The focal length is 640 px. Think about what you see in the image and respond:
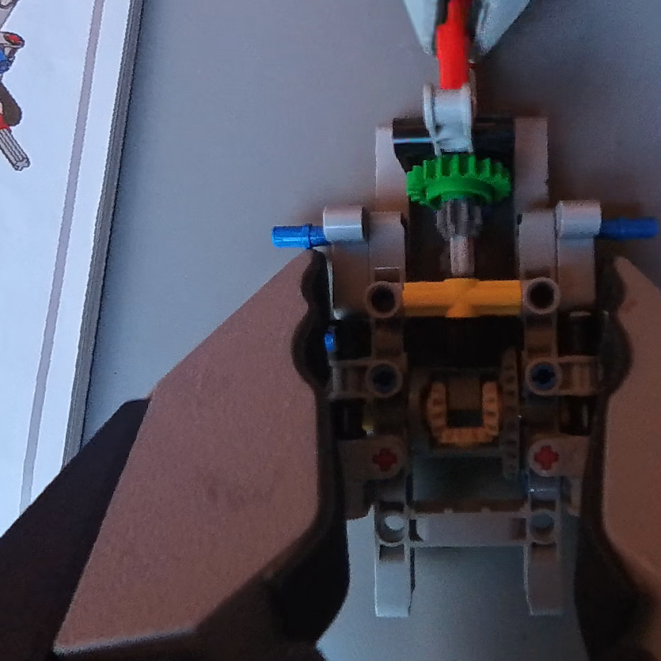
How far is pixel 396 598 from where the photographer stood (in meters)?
0.138

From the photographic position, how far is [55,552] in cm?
7.9

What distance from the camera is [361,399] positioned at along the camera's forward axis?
0.427 feet

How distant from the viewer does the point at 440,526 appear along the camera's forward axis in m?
0.135

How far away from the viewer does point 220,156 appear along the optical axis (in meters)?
0.166

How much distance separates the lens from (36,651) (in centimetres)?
6.9

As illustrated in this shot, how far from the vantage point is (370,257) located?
137 millimetres
